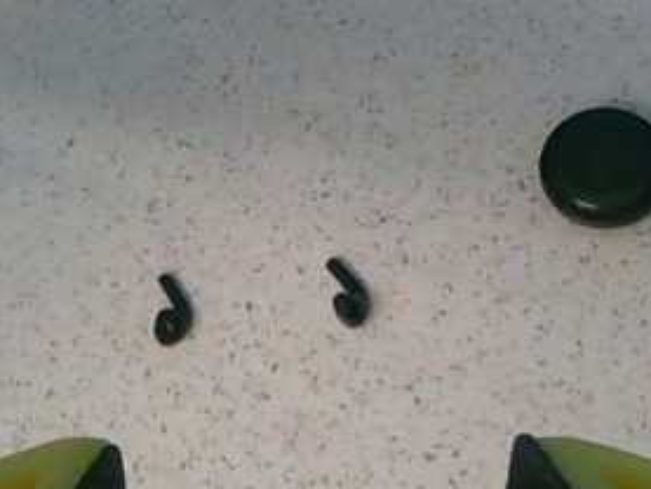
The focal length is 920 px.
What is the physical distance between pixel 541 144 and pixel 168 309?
0.171 meters

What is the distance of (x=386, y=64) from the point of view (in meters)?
0.418

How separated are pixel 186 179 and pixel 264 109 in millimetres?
49

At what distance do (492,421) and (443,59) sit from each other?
0.160 m

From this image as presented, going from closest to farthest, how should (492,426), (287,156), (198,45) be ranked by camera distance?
(492,426)
(287,156)
(198,45)

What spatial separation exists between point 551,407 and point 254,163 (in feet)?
0.547

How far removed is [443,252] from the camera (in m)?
0.378

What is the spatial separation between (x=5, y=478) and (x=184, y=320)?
0.316m

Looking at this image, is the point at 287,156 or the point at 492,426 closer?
the point at 492,426

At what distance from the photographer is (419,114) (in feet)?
1.324

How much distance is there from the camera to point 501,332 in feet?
1.178

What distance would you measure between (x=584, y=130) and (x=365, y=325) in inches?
4.55

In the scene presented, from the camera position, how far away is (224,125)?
0.432 metres

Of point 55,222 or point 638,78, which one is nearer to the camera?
point 638,78

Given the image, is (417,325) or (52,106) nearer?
(417,325)

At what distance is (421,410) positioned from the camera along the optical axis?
35.7 centimetres

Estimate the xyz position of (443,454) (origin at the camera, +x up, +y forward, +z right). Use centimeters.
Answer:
(-7.6, 34.9, 4.3)

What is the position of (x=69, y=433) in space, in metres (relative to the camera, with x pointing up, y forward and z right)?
(-0.079, 0.397, -0.108)

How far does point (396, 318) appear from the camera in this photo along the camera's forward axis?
1.224 feet

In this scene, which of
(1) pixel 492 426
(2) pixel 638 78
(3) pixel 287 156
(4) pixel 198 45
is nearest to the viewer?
(1) pixel 492 426

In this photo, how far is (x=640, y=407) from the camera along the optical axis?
336 millimetres

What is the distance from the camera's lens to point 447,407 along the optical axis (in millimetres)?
355

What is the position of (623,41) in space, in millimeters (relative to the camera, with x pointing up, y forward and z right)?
(87, 388, 127)
